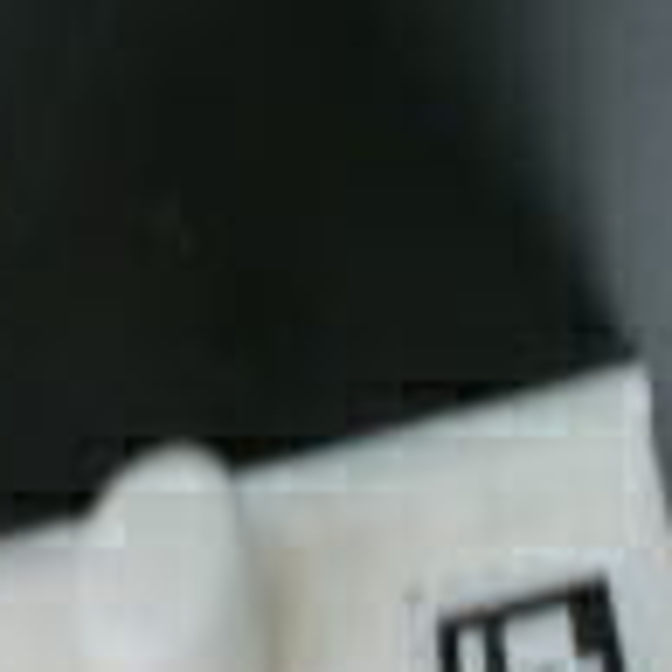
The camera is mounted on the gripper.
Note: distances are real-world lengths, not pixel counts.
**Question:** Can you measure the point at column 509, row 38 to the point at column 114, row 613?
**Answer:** approximately 5.8 centimetres

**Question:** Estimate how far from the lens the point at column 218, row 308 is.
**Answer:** approximately 13.7 centimetres

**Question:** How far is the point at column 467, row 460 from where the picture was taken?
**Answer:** approximately 14.0 centimetres

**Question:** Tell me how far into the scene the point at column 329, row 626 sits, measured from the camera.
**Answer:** approximately 13.1 centimetres

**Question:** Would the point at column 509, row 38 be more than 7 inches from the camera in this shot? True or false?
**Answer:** false

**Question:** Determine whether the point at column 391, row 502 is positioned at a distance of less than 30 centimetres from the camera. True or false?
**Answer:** true

